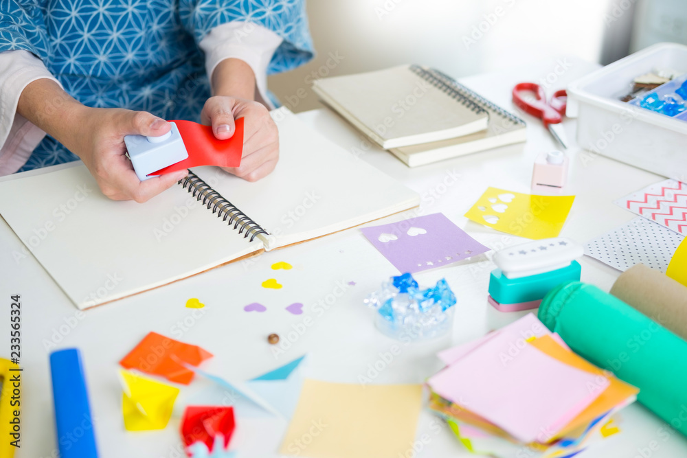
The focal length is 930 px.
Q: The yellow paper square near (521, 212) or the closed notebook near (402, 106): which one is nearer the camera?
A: The yellow paper square
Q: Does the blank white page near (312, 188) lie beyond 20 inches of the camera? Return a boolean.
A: True
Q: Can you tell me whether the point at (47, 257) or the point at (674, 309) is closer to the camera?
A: The point at (674, 309)
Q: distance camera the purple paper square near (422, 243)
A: 28.5 inches
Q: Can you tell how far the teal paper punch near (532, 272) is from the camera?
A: 25.3 inches
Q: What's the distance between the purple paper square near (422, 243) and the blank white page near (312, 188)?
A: 4.4 inches
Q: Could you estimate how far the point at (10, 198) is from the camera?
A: 30.6 inches
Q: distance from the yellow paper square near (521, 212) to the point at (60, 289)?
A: 14.4 inches
